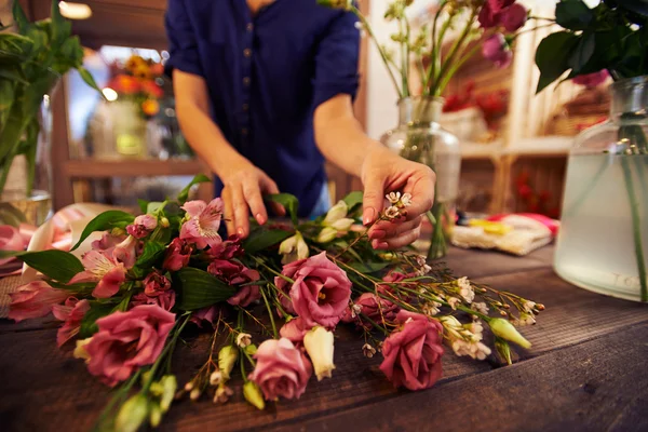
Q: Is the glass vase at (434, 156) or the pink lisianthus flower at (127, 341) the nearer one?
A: The pink lisianthus flower
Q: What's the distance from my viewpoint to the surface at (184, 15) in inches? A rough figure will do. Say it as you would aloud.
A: Thirty inches
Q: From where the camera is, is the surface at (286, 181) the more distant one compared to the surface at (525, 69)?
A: No
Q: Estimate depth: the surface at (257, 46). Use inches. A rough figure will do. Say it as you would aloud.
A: Thirty-one inches
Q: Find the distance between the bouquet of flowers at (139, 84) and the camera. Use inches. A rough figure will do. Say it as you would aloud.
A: Forty-six inches
